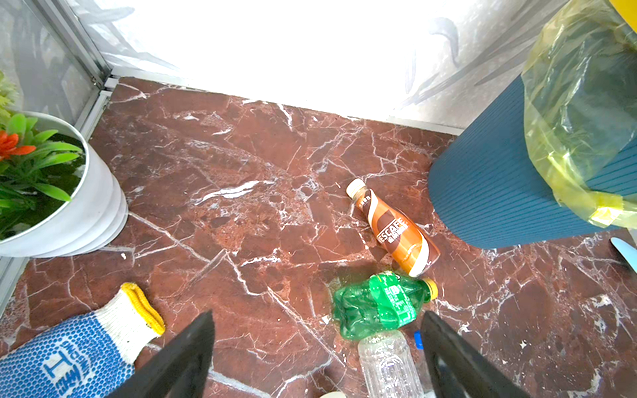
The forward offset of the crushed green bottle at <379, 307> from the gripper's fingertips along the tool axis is 5.7 inches.
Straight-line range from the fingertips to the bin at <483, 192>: 13.7 inches.
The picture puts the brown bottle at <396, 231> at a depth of 13.0 inches.
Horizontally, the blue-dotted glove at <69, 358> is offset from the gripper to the left.
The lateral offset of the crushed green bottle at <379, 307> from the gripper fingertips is 3.4 inches right.
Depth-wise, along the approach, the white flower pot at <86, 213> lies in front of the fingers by 5.2 inches.
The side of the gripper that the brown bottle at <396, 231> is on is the right.
